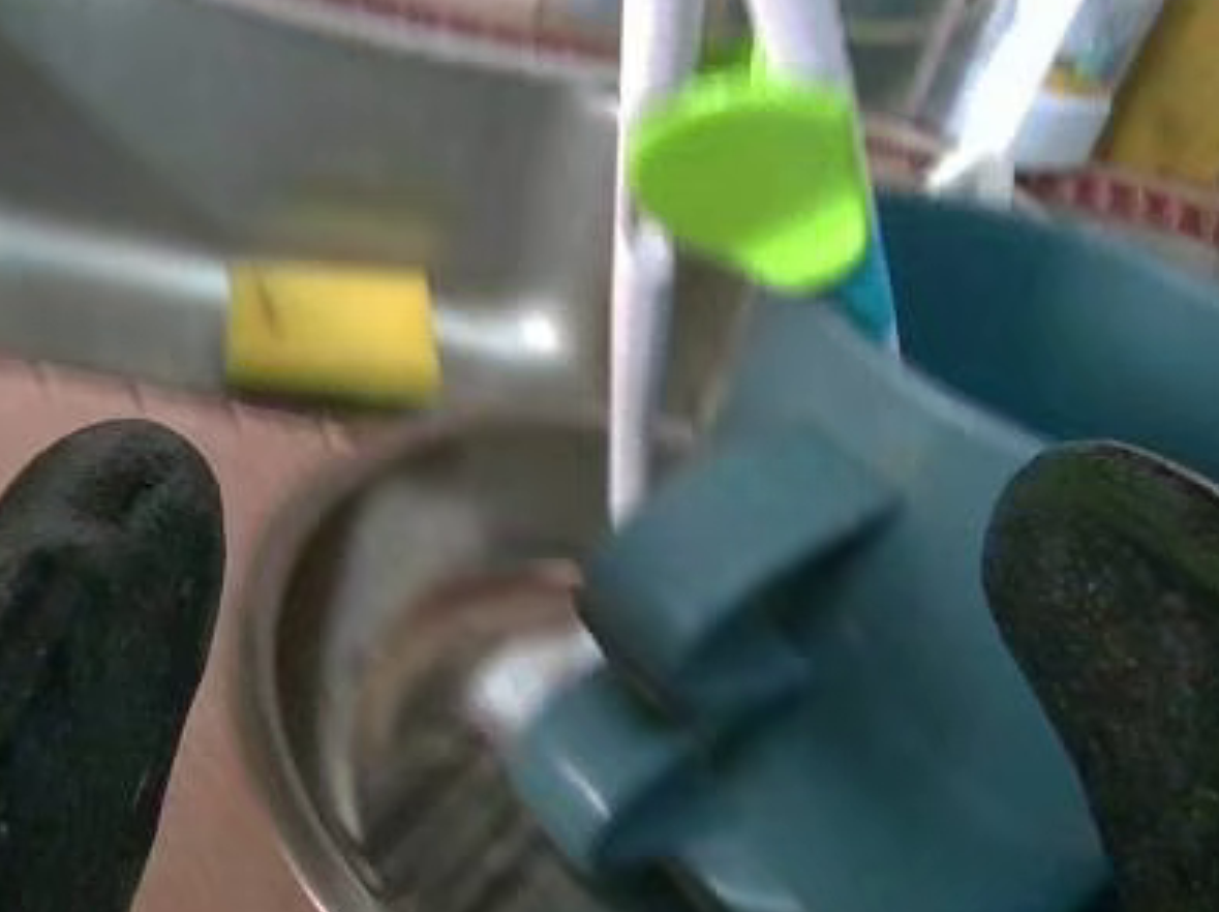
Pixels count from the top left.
Estimate the yellow sponge's real width, not how big it looks in the image.

I'd say 0.092 m.

The blue mug or the yellow sponge, farther from camera?

Probably the yellow sponge.

